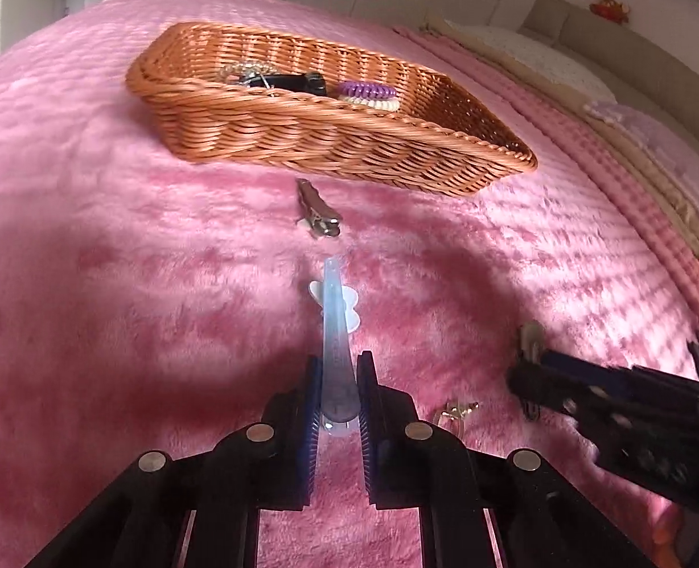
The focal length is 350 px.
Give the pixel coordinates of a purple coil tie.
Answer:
[367, 89]

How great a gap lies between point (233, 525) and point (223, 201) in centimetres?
16.0

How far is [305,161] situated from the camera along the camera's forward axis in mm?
212

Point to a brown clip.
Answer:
(317,208)

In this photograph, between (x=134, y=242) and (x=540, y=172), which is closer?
(x=134, y=242)

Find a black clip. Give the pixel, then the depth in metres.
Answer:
[296,82], 0.215 metres

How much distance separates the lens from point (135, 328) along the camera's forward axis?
0.375ft

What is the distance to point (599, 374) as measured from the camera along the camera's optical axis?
148mm

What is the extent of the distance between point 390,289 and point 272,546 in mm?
127

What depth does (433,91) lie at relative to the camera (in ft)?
1.089

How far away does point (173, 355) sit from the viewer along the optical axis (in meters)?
0.113

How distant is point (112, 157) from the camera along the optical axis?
168 millimetres

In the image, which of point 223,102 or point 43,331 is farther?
point 223,102

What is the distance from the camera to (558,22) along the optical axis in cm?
115.9

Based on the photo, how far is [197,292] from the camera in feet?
0.443

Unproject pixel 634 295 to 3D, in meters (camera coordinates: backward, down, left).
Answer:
(-0.295, 0.014, -0.318)

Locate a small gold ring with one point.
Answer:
(455,410)

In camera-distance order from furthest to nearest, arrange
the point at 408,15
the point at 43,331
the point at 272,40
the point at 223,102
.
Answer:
the point at 408,15
the point at 272,40
the point at 223,102
the point at 43,331

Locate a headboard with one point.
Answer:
[654, 90]

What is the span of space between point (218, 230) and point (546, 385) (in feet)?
0.567

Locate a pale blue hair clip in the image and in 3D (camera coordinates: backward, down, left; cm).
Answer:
[336,324], at (-13.5, 1.5, 0.5)

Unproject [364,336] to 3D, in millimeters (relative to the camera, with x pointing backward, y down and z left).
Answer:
(-150, 23, -7)

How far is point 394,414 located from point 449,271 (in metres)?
0.128
